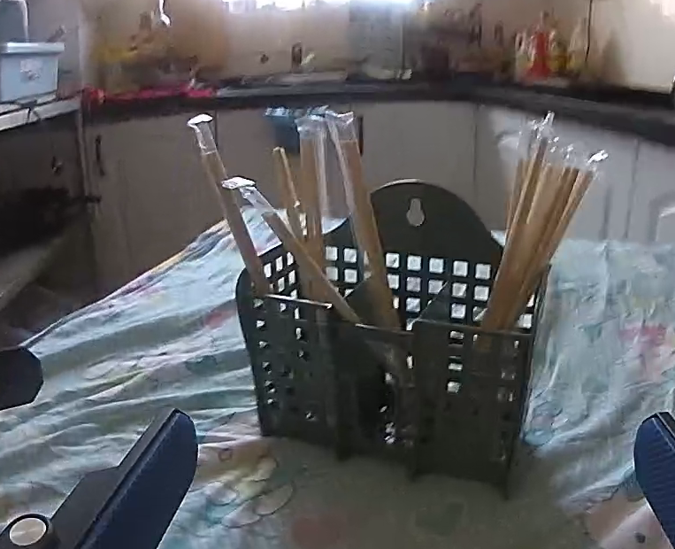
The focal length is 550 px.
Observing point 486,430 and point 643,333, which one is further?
point 643,333

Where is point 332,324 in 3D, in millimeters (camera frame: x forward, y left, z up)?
(300, 3, -27)

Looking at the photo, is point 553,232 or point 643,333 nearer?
point 553,232

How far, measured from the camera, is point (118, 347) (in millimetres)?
474

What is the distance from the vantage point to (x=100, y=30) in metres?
1.841

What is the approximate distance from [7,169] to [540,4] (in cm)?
214.2

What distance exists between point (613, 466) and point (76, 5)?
6.568 feet

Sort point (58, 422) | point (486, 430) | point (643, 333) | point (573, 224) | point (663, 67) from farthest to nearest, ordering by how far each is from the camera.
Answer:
1. point (663, 67)
2. point (573, 224)
3. point (643, 333)
4. point (58, 422)
5. point (486, 430)

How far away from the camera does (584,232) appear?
3.648ft

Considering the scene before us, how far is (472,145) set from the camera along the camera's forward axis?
1.678 metres

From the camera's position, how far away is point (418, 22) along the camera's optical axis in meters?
1.957

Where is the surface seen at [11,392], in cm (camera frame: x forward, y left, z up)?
(14.6, 10.4, -3.6)

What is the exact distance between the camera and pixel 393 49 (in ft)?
6.667

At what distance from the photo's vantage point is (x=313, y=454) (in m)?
0.338

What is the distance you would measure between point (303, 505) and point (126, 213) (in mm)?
1503

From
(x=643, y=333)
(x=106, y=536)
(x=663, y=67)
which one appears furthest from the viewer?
(x=663, y=67)

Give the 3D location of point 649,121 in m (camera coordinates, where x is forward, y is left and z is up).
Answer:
(0.809, -0.537, 0.270)

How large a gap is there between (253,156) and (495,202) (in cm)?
74.6

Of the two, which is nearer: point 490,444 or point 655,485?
point 655,485

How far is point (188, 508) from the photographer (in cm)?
29.1

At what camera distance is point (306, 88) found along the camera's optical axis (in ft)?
5.246

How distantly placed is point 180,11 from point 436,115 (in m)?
1.101

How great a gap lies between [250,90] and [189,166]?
0.308 metres
